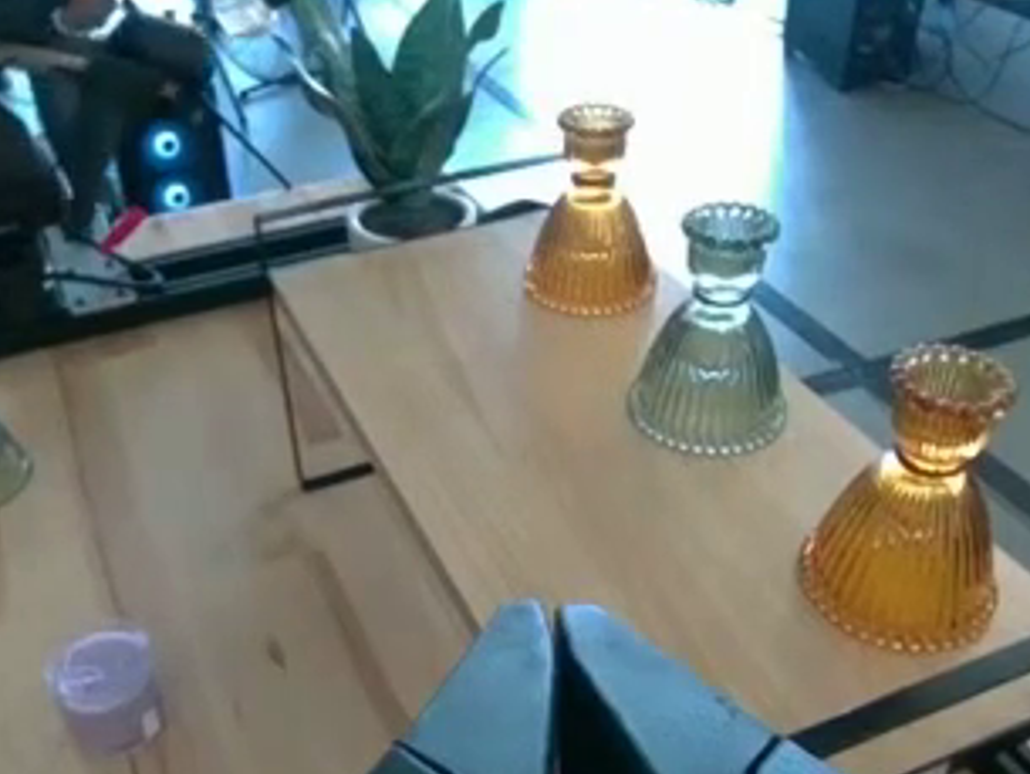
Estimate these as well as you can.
Looking at this photo, what's the depth of the translucent purple holder near 103,681?
Answer:
about 51.6 cm
Determine the physical width of the translucent purple holder near 103,681.
Answer:
about 4.5 cm
distance from camera to the ribbed amber holder near 896,549?
Answer:
about 36.5 cm
